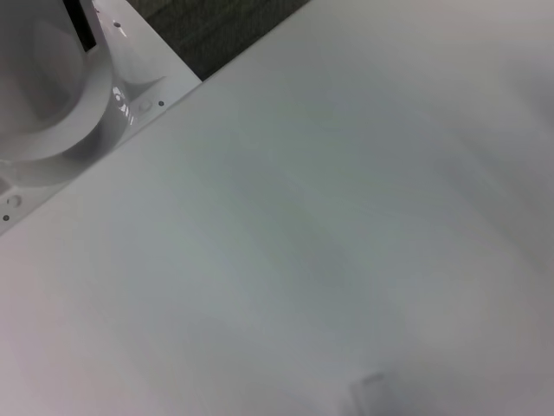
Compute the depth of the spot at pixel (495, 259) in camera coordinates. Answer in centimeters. 21.9 cm.
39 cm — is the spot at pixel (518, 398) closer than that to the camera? Yep.
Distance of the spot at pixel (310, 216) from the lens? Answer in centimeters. 21.5 cm.
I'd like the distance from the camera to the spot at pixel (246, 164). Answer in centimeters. 21.7 cm.
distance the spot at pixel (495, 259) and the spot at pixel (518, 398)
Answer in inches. 2.1 in.
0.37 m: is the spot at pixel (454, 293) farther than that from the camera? Nope.
